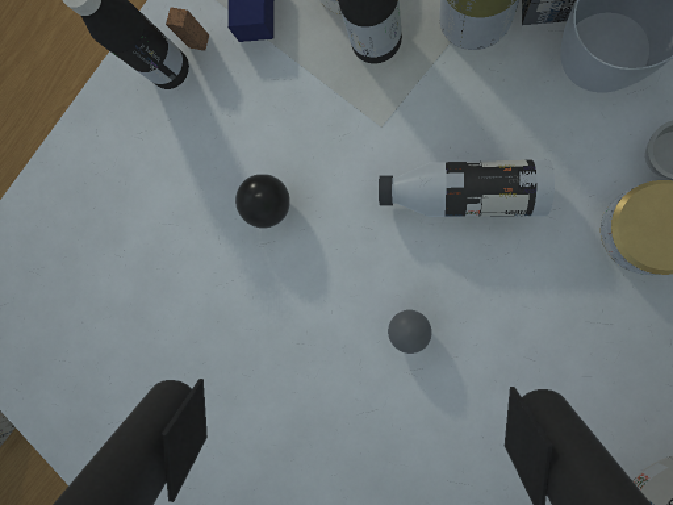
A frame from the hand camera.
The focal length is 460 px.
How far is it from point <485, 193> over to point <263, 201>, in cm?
About 21.2 centimetres.
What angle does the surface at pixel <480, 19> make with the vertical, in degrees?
About 0°.
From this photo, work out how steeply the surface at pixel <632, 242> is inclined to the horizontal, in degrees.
About 0°.
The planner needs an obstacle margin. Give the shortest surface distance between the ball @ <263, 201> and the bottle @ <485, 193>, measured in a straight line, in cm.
About 9.4 centimetres.
